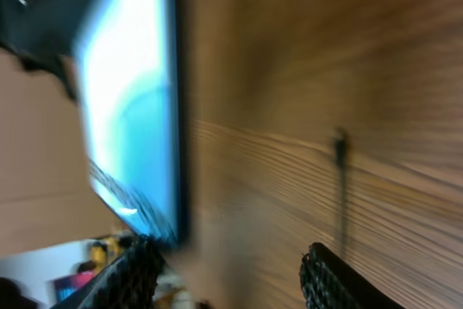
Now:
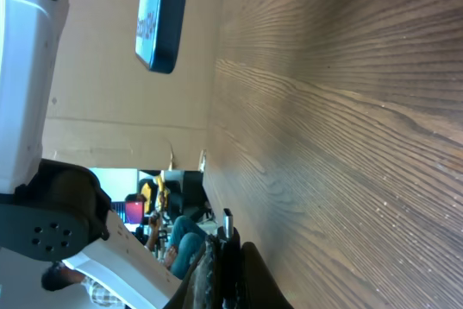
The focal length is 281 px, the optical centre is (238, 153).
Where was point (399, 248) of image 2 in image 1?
hidden
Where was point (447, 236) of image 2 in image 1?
[386, 261]
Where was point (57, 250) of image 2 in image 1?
moved
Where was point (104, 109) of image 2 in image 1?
[31, 183]
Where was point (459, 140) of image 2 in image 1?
[373, 171]
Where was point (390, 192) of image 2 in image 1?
[330, 225]
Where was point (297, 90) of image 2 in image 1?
[229, 136]
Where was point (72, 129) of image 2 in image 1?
out of view
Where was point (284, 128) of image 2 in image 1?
[224, 173]
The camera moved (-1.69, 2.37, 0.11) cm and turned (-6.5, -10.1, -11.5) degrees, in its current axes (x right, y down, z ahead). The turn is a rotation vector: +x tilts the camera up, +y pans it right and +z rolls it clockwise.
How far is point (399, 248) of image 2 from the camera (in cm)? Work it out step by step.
Match in image 1: hidden, so can't triangulate
Depth by eye ≈ 23.4 cm
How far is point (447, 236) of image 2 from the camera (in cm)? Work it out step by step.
Match in image 1: (386, 261)
Lens distortion: small
Without the rotation = (386, 261) rotated by (6.5, 10.1, 11.5) degrees = (423, 269)
Disparity in y = 269 - 236 = 33 px
Pixels from centre = 269 - 153 = 116 px
Depth = (focal length × move down - pixels from centre × move ahead) / disparity = (281 × 2.37 - 116 × 0.11) / 33 = (665.97 - 12.76) / 33 = 653.21 / 33 = 19.8 cm
